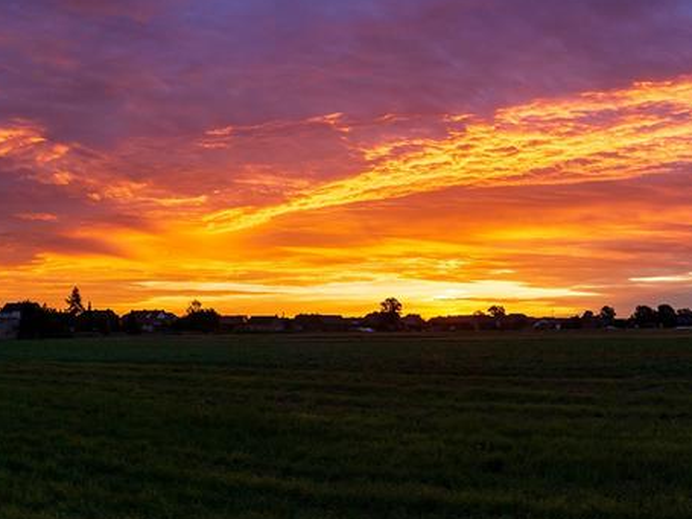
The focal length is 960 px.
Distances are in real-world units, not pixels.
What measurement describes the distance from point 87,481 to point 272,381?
1981 cm

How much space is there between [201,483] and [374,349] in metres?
59.0

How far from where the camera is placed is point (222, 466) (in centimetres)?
1614

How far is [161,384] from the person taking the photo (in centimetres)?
3441

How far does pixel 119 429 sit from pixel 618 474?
36.9ft

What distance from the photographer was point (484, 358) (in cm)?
5187

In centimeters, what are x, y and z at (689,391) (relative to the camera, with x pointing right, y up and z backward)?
(1047, -406, -2777)

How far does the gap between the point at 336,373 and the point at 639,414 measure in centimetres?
1883

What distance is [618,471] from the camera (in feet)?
47.3

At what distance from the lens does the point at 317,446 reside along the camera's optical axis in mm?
17646

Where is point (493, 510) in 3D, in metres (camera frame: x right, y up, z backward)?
(1.93, -3.23, -12.08)

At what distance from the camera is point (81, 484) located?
1510 centimetres

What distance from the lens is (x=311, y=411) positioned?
23.4m

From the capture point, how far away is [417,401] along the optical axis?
26.0 meters

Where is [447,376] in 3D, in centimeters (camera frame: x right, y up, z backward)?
(405, -454, -3645)

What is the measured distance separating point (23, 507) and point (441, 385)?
19.4 meters

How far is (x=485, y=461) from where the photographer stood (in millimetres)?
15524

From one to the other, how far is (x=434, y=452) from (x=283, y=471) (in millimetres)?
2655
